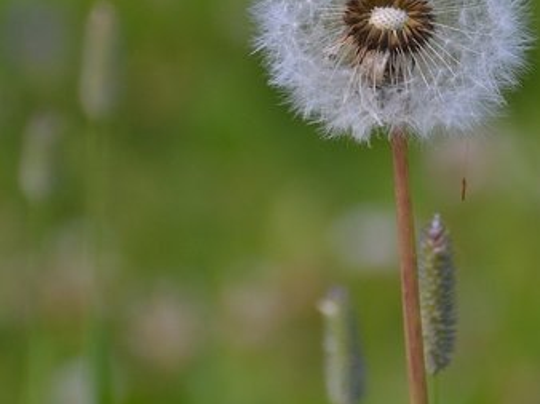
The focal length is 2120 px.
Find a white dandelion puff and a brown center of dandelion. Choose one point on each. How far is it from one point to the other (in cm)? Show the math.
White dandelion puff: at (390, 18), depth ≈ 33.0 cm
Brown center of dandelion: at (387, 23), depth ≈ 33.0 cm
Difference in the image plane ≈ 0.1 cm
Depth difference = 33.0 − 33.0 = 0.0 cm
Total distance = √(difference in the image plane² + depth difference²) = √(0.1² + 0.0²) = 0.1 cm
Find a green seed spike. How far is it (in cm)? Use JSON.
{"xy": [436, 296], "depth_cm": 34.8}
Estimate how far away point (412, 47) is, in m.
0.34
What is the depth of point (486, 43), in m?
0.35
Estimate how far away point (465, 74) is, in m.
0.35
